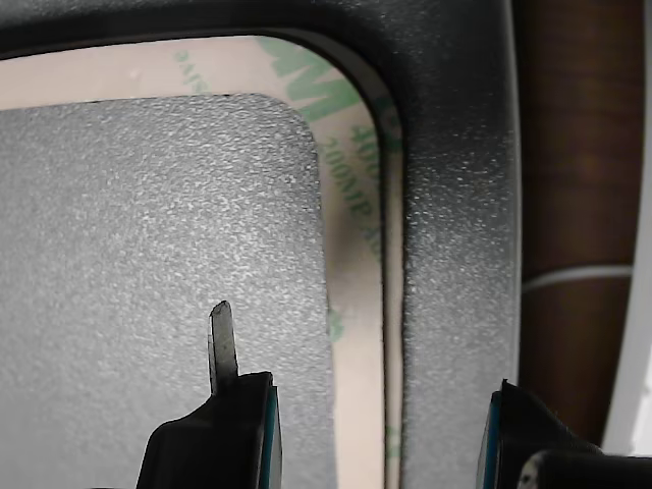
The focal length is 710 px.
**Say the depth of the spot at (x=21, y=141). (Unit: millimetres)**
~143 mm

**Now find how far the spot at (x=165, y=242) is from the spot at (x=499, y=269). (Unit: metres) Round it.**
~0.07 m

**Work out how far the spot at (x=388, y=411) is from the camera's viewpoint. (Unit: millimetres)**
~165 mm

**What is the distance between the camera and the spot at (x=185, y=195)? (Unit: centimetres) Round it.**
~15 cm

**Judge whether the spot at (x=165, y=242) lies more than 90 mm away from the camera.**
yes

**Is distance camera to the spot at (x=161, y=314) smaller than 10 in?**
yes

